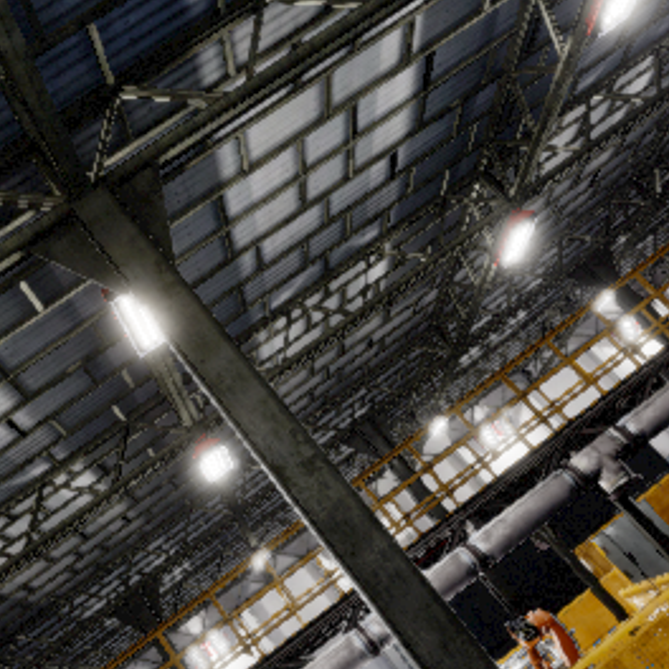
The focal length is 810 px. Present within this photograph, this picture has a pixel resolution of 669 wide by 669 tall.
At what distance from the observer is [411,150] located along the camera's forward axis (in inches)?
566

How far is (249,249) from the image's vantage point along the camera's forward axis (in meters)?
12.9

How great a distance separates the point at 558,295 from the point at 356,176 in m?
20.8

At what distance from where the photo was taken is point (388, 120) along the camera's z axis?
12839 mm

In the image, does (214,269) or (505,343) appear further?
(505,343)

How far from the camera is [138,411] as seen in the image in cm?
1473

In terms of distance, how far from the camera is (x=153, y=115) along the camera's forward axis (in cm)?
910

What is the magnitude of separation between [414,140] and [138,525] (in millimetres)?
12095

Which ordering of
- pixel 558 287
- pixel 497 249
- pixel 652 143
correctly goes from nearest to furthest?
pixel 497 249 < pixel 652 143 < pixel 558 287

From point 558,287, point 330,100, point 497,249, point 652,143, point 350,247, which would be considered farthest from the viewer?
point 558,287

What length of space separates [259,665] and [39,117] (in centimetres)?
896

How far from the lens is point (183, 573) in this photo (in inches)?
1100

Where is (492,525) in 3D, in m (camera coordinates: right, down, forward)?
(2.27, 2.89, 12.55)

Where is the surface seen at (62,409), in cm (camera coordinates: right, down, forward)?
(-450, 124, 1275)

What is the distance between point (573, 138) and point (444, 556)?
10956 millimetres

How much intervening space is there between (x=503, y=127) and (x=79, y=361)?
920 centimetres

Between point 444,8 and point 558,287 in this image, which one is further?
point 558,287

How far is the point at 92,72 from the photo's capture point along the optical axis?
799cm

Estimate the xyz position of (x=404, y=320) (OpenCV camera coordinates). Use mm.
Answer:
(1675, -328, 21836)

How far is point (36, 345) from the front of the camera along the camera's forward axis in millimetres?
10961

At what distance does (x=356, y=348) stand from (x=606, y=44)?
28.3 ft

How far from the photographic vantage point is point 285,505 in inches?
1151
